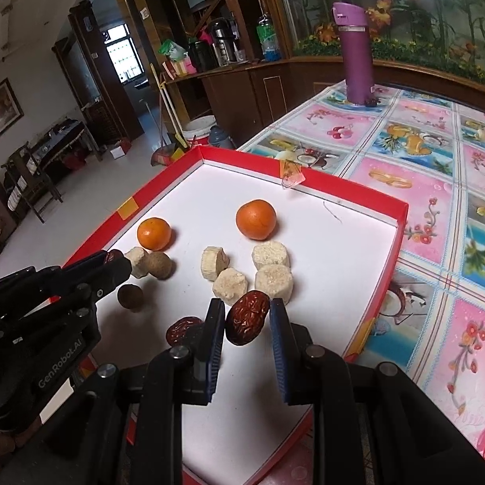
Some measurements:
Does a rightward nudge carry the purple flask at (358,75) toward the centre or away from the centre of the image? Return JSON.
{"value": "away from the centre"}
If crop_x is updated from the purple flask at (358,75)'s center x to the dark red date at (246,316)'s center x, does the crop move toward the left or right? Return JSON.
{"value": "left"}
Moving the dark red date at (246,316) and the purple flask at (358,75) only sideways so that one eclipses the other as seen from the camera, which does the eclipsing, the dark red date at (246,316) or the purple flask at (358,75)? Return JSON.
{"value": "the dark red date"}
